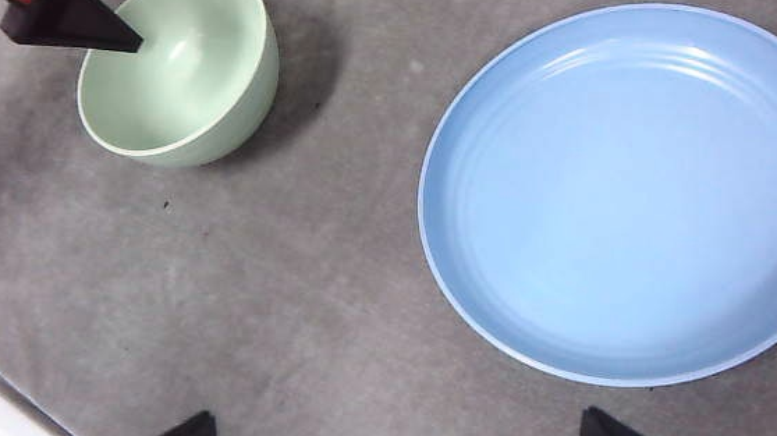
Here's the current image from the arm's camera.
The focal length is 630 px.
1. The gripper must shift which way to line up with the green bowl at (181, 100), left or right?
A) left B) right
A)
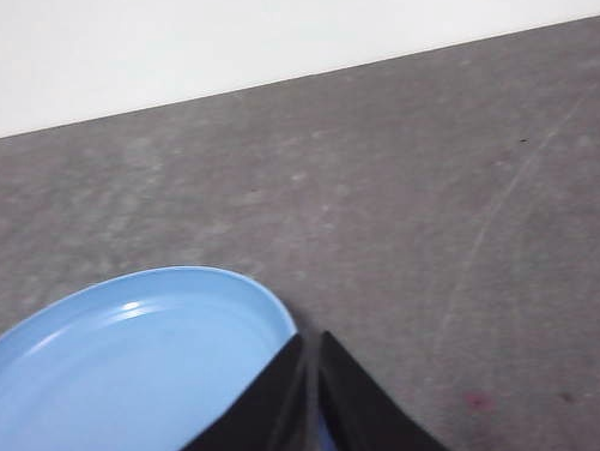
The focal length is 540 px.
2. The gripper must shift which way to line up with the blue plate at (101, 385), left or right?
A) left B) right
A)
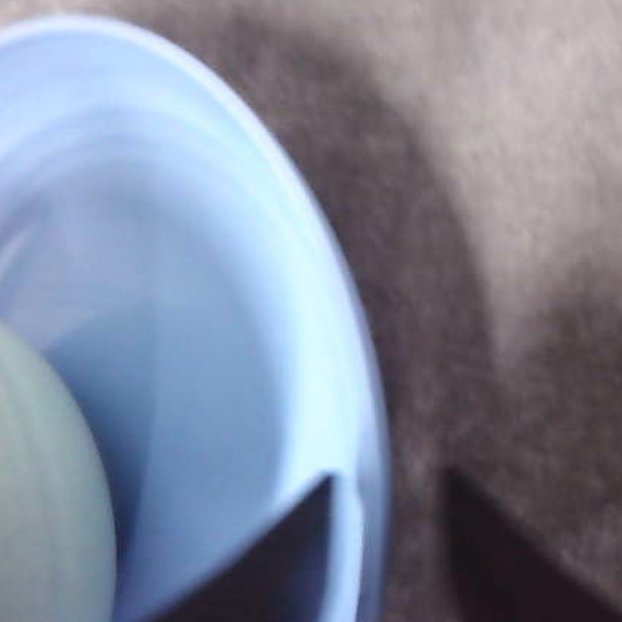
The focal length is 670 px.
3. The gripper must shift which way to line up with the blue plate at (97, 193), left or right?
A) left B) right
A)
